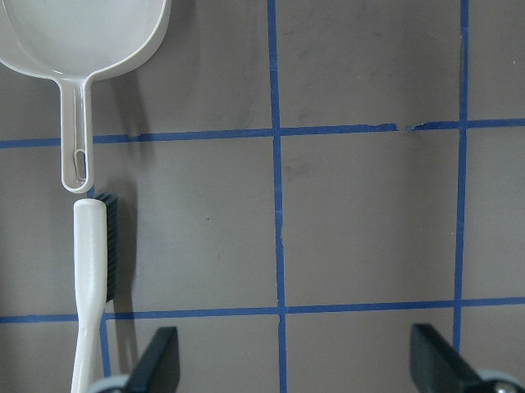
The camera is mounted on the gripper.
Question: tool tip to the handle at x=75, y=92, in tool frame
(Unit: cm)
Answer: left by 22.1 centimeters, up by 14.9 centimeters and forward by 27.4 centimeters

